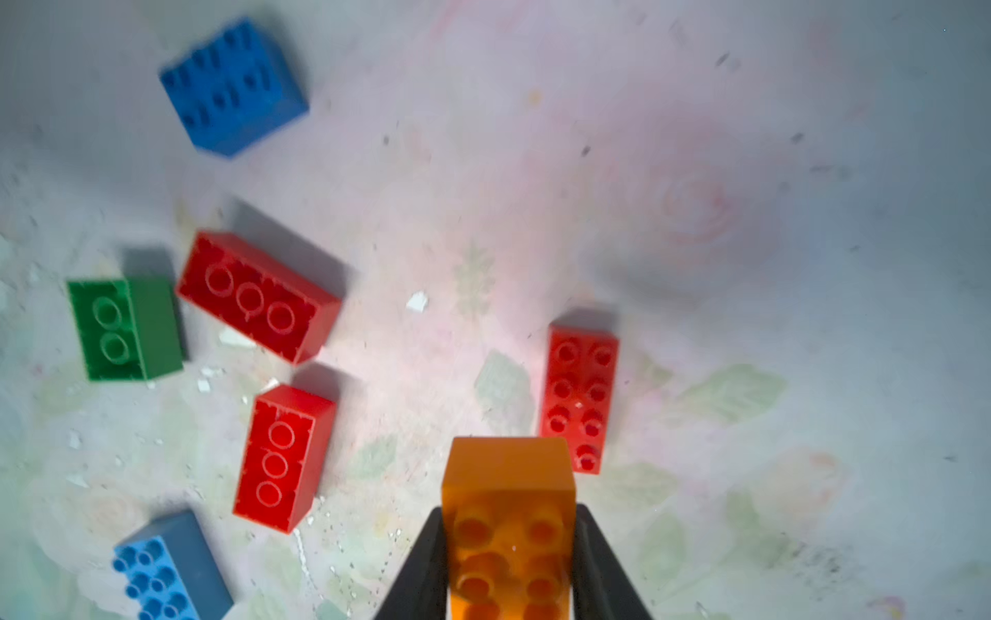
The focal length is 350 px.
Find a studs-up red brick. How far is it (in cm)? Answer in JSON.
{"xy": [583, 356], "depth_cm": 16.0}
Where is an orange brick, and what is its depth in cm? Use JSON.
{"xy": [507, 492], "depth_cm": 7.8}
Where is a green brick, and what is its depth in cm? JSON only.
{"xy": [125, 311], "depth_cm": 16.3}
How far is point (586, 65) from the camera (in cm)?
15.5
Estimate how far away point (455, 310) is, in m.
0.177
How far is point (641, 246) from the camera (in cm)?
16.7
